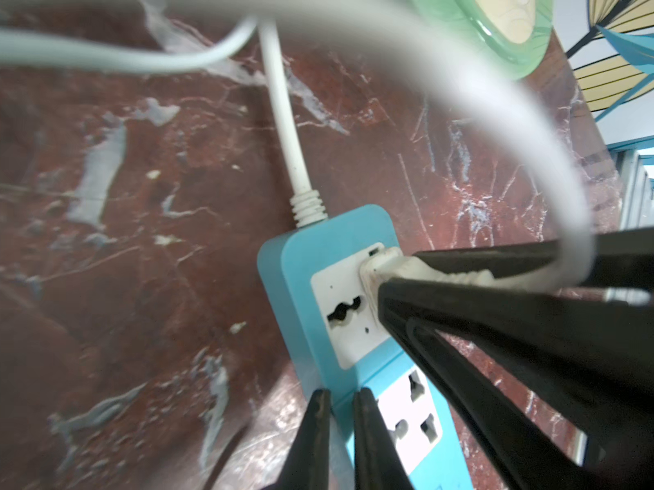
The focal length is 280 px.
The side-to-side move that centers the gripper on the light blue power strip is 0.6 inches left.
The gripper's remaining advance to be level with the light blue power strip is 0.6 inches.
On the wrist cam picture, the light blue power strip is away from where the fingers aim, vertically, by 1.7 inches up.
